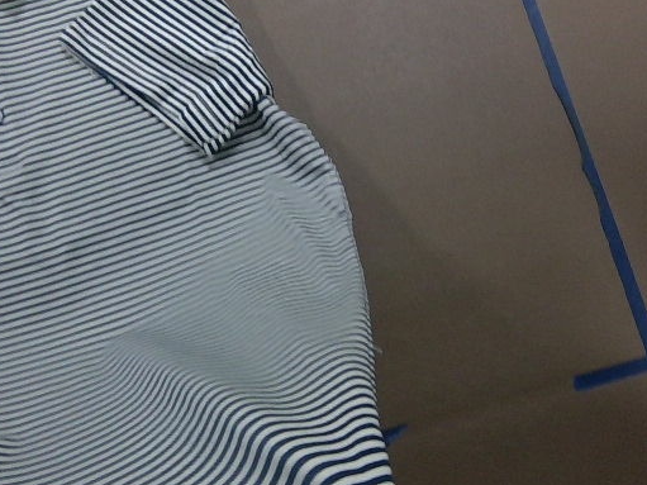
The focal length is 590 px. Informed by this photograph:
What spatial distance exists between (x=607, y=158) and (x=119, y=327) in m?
0.373

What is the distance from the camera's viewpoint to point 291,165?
43.2cm

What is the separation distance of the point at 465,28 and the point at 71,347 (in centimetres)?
37.5

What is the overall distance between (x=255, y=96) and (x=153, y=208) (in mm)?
112

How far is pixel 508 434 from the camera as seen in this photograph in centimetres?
39.6

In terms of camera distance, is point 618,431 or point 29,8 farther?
point 29,8

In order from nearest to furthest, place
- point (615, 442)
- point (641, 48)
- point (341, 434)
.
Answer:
point (341, 434) < point (615, 442) < point (641, 48)

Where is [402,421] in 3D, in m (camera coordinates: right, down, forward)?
(0.054, 0.123, 0.405)

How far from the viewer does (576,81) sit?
42.7cm

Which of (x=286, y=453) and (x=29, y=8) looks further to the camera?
(x=29, y=8)

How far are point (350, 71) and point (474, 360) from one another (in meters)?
0.233

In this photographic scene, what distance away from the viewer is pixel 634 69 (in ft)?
1.388

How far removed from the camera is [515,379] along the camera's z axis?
1.316ft

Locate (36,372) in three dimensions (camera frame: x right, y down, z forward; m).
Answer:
(-0.203, 0.092, 0.426)

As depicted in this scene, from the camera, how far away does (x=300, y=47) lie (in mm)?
454

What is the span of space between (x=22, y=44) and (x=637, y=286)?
0.503 metres

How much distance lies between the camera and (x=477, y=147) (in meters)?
0.427

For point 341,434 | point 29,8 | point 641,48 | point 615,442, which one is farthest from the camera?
point 29,8

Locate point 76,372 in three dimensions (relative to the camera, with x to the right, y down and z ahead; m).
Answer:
(-0.172, 0.091, 0.418)

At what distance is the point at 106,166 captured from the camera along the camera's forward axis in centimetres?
45.1

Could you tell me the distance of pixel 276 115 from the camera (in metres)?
0.437

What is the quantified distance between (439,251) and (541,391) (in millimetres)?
118
